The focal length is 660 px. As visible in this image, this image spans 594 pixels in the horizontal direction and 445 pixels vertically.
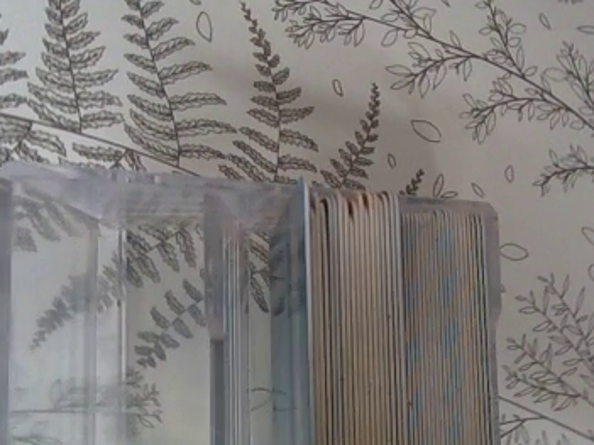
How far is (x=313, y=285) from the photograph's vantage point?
102mm

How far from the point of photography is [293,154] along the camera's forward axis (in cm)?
18.1

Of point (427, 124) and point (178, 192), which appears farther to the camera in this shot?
point (427, 124)

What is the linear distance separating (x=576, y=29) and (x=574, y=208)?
61 mm

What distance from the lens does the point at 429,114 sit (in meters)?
0.197

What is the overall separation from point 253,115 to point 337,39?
35 millimetres

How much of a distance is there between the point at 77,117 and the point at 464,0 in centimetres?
12.3

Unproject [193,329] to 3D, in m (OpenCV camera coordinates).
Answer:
(-0.023, 0.024, 0.148)

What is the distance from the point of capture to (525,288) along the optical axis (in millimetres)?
199

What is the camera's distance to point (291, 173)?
0.592 ft

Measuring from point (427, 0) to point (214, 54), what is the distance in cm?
7.0

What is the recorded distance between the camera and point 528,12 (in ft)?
0.702

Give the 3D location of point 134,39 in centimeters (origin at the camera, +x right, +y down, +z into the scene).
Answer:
(-4.2, -4.7, 17.1)

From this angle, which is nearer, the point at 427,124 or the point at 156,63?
the point at 156,63

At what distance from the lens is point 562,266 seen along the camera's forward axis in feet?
0.671

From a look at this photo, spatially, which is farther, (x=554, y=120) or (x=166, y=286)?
(x=554, y=120)

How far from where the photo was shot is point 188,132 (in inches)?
6.80
